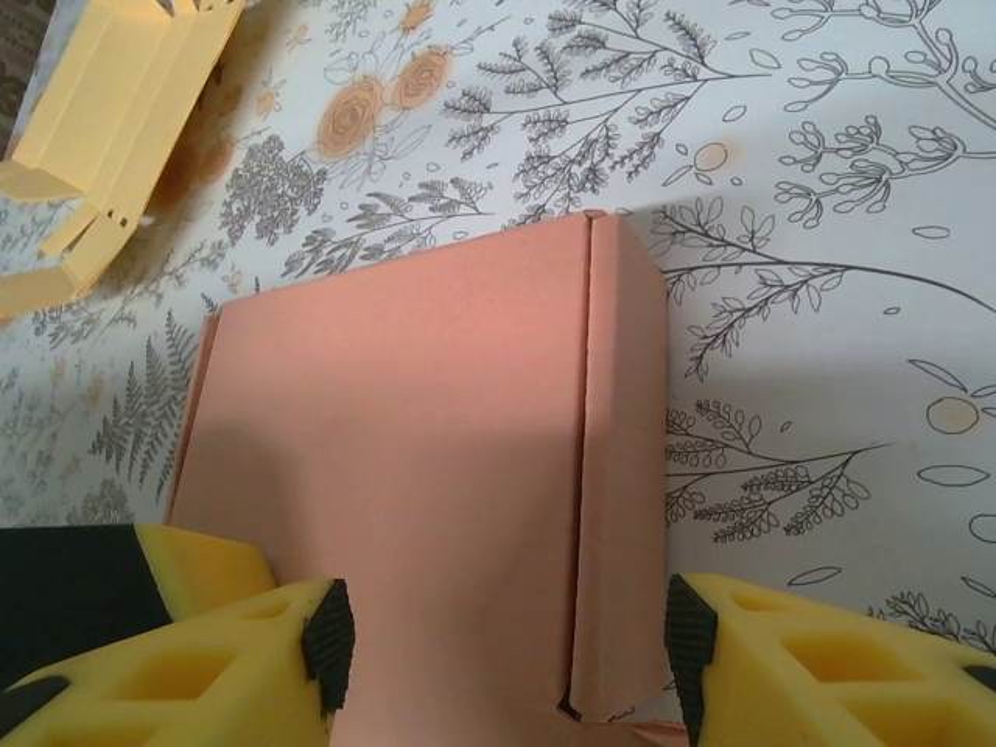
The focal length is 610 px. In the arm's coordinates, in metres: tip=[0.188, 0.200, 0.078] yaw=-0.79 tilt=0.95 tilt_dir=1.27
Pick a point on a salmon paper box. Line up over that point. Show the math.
Salmon paper box: at (430, 428)
Going straight down, the gripper lands at: (584, 603)
Error right in the picture: about -0.037 m
Error up in the picture: about 0.039 m
Picture right, in the arm's axes = (cos(yaw), sin(yaw)) = (cos(-0.79), sin(-0.79)) = (0.704, -0.710)
Picture up, in the arm's axes = (-sin(yaw), cos(yaw)) = (0.710, 0.704)
Move = error right * picture right + error up * picture up = -0.037 * (0.704, -0.710) + 0.039 * (0.710, 0.704) = (0.002, 0.054) m
Goal = tip + move = (0.188, 0.200) + (0.002, 0.054) = (0.190, 0.254) m
Length of the move = sqrt(0.002^2 + 0.054^2) = 0.054 m
Already lined up (within 0.02 m)? 0.054 >= 0.02, so no
